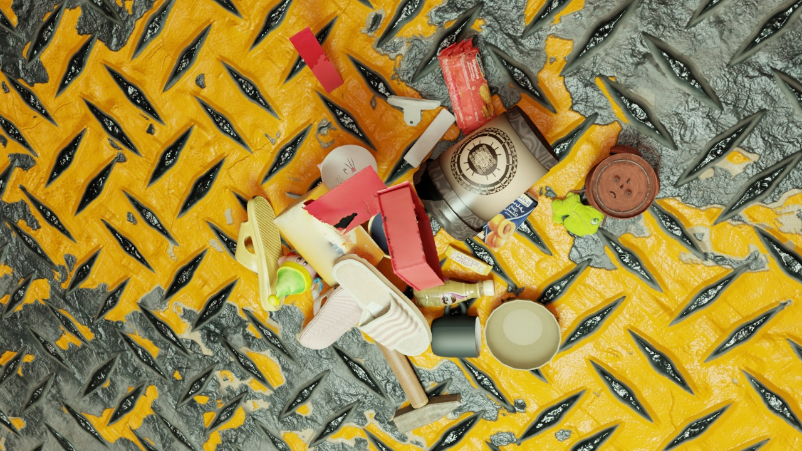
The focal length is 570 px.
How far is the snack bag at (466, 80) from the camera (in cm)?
108.5
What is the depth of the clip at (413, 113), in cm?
113.9
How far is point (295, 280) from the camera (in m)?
1.177
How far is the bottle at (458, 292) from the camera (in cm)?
118.8
